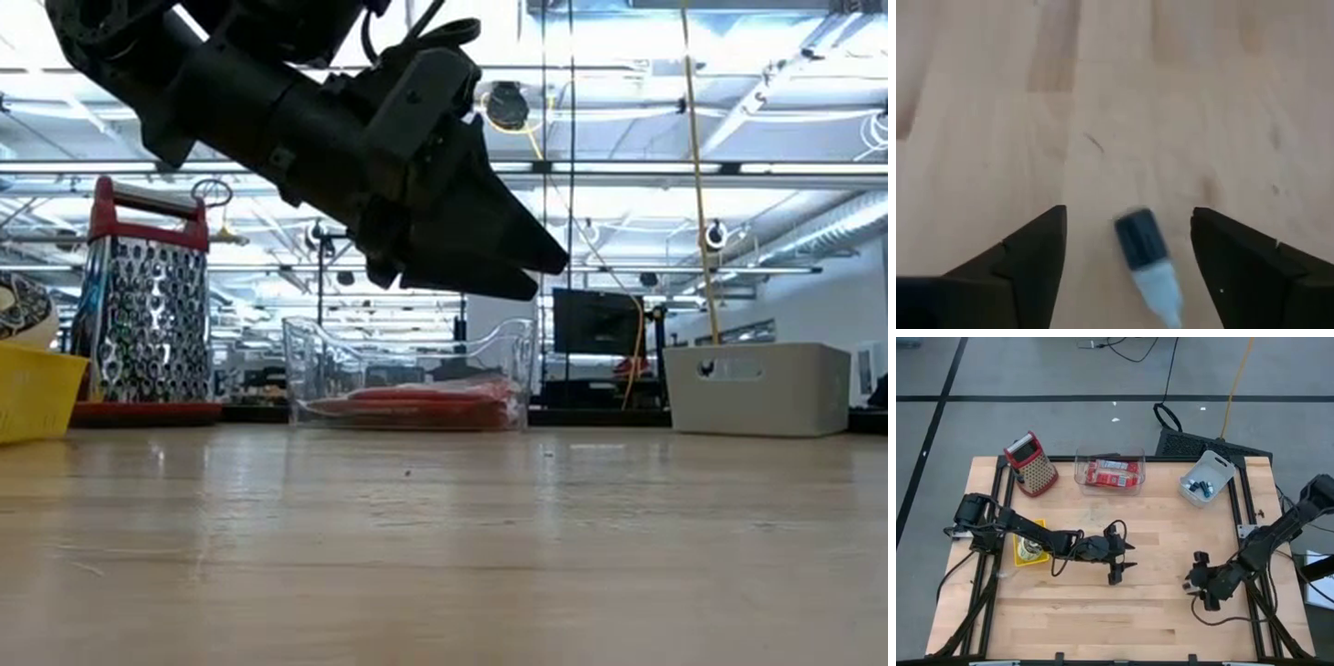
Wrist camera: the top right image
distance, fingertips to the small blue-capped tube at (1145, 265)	3 centimeters
